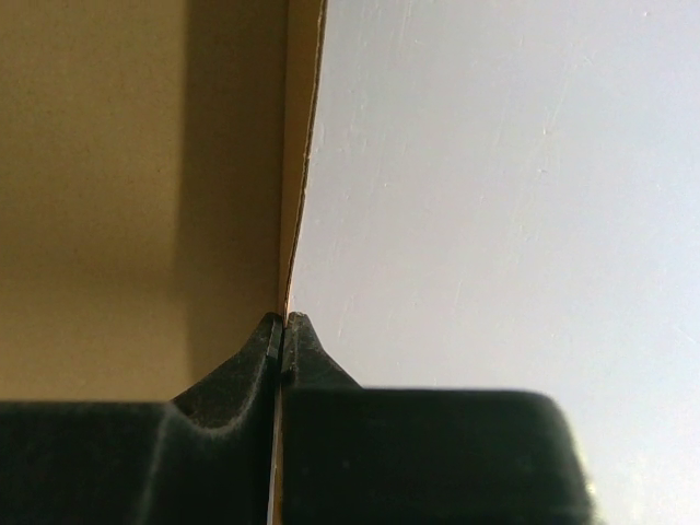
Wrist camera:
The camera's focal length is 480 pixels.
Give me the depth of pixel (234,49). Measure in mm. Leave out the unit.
154
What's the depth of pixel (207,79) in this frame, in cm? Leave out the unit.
15.5
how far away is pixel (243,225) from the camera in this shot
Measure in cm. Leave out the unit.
16.3
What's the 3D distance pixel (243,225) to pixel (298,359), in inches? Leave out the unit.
3.0
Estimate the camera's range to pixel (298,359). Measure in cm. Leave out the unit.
9.9
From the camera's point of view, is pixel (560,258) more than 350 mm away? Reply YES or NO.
YES
